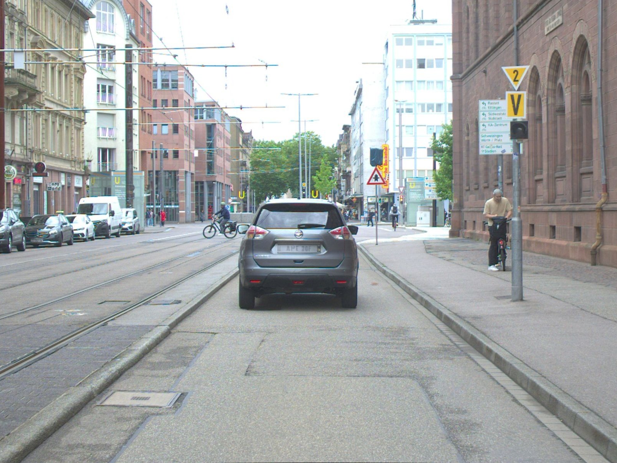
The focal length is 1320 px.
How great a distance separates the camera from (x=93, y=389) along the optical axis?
10638 millimetres

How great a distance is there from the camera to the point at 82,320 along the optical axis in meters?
17.1

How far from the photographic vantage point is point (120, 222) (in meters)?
76.2

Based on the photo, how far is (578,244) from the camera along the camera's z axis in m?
34.2

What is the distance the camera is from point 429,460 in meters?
8.15

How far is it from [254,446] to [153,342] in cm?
599

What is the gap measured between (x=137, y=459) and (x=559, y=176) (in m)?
31.0

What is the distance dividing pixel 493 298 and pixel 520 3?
2656 cm

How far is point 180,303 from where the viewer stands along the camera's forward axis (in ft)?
67.1

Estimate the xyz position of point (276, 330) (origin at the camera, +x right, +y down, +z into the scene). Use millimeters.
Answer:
(-401, 1238, 16715)

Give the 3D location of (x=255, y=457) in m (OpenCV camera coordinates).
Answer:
(-0.33, 1.38, 8.17)

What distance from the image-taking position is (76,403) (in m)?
9.85

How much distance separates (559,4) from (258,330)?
2342 centimetres

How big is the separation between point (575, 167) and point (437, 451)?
99.0 feet

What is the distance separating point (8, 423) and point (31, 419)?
0.25 metres

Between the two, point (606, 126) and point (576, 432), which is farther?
point (606, 126)

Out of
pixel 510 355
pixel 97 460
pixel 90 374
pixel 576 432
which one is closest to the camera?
pixel 97 460

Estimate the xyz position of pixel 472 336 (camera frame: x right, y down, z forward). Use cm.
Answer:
(197, 126, 1590)

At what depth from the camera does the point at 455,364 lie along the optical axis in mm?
13178

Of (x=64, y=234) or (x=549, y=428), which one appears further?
(x=64, y=234)

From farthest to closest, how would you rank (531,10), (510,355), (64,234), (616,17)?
(64,234), (531,10), (616,17), (510,355)

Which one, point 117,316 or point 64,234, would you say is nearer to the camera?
point 117,316

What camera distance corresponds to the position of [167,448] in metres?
8.45
